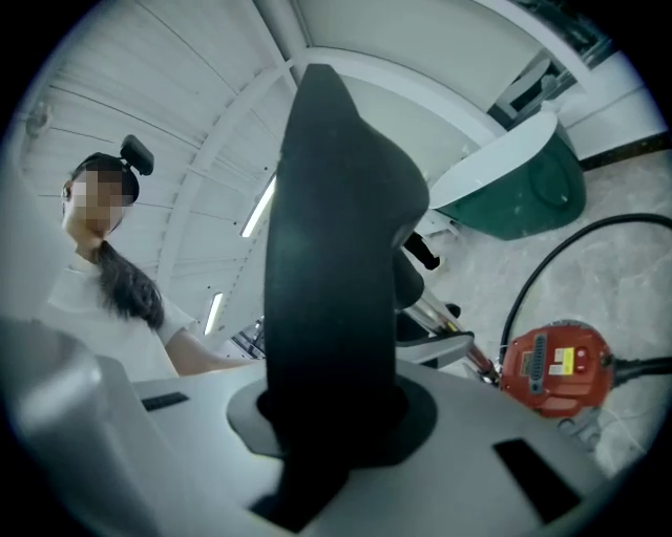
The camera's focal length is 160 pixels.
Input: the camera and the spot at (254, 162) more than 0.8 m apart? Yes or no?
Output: yes
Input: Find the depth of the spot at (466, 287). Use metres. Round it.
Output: about 1.10 m
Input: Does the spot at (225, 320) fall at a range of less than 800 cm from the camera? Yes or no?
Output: yes
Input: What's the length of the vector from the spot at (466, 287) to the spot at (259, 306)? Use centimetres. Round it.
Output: about 637 cm
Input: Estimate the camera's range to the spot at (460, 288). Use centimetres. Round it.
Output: about 117 cm
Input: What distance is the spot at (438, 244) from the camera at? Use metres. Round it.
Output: about 2.09 m
